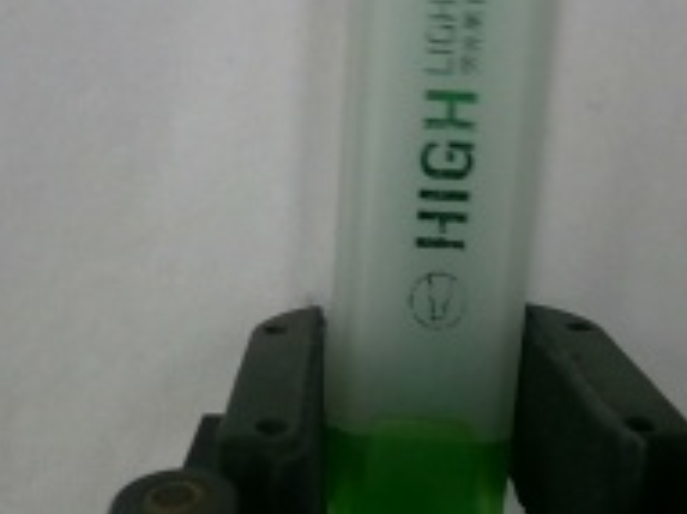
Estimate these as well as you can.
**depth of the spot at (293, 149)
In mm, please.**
108 mm

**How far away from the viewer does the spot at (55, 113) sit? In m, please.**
0.110 m

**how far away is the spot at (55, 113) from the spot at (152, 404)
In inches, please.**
1.7 in

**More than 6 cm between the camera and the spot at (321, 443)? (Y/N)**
Y

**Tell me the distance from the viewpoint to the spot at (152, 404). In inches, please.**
4.3 in

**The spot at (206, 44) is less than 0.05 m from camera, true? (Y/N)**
N

